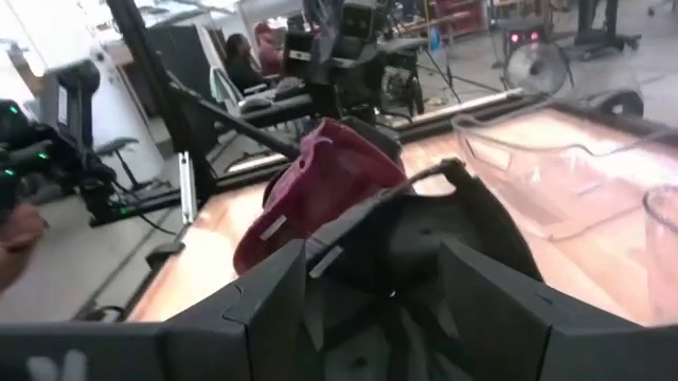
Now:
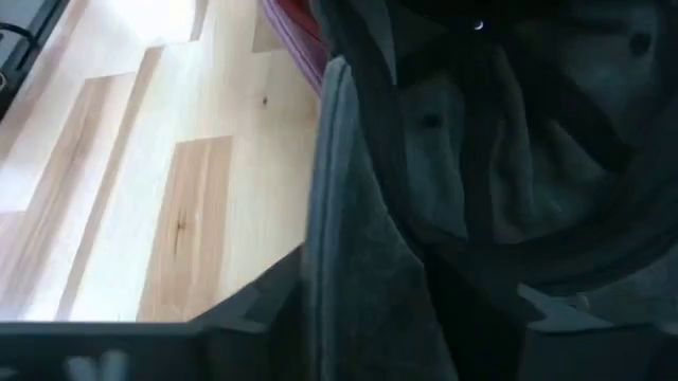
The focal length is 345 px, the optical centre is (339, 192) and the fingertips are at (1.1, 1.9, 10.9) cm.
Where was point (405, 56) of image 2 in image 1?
[338, 323]
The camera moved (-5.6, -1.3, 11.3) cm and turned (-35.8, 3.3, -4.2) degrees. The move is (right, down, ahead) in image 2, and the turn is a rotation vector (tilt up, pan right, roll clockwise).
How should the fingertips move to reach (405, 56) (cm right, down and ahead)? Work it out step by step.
Same point in image 1: (338, 323)
Lens distortion: small
Without the rotation = (338, 323) rotated by (35.8, -3.3, 4.2) degrees = (316, 99)
Shift in x = 316 - 405 = -89 px
Pixels from centre = 316 - 339 = -23 px
Depth = (focal length * move right - pixels from centre * move ahead) / shift = (345 * (-5.6) - (-23) * 11.3) / (-89) = (-1932 - (-259.9)) / (-89) = -1672.1 / (-89) = 18.8 cm
Right of the camera = (x - centre x) * depth / focal length = (405 - 339) * 18.8 / 345 = 3.6 cm
Down from the camera = (y - centre y) * depth / focal length = (56 - 192) * 18.8 / 345 = -7.4 cm
Offset = (right, down, depth) - fingertips = (3.6, -7.4, 18.8) - (1.1, 1.9, 10.9) = (2.5, -9.3, 7.9) cm
Between the fingers? no
